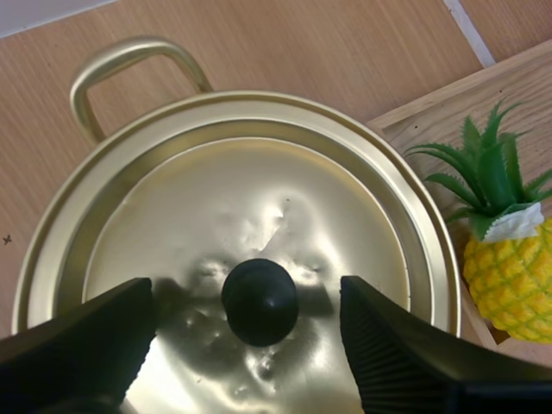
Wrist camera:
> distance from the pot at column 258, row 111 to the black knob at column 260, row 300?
3.0 inches
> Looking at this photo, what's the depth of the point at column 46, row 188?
7.6 inches
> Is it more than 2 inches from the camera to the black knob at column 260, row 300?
yes
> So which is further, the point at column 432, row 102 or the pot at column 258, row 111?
the point at column 432, row 102
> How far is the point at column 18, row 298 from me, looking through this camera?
4.6 inches
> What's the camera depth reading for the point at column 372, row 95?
9.2 inches
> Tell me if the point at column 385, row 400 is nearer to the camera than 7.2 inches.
yes
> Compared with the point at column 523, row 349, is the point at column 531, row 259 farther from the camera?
no
